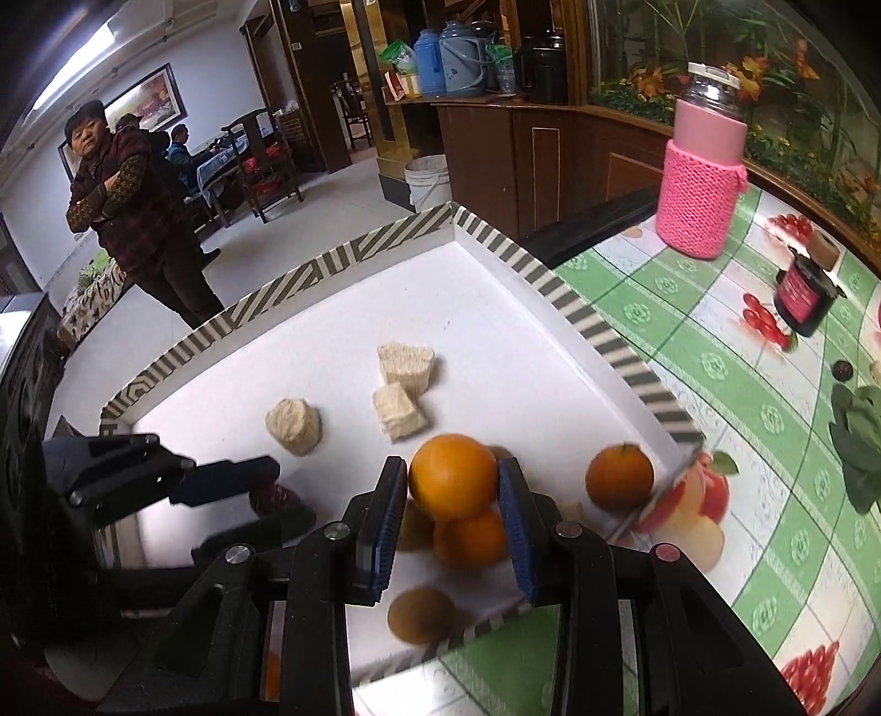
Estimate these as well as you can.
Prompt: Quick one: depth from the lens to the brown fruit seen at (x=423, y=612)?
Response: Around 10.8 cm

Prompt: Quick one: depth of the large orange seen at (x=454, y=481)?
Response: Around 10.6 cm

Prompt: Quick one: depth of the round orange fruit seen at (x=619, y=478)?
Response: Around 12.3 cm

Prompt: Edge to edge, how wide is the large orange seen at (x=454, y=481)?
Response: Around 3.0 cm

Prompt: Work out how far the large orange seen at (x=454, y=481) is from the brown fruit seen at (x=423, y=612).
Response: Around 5.8 cm

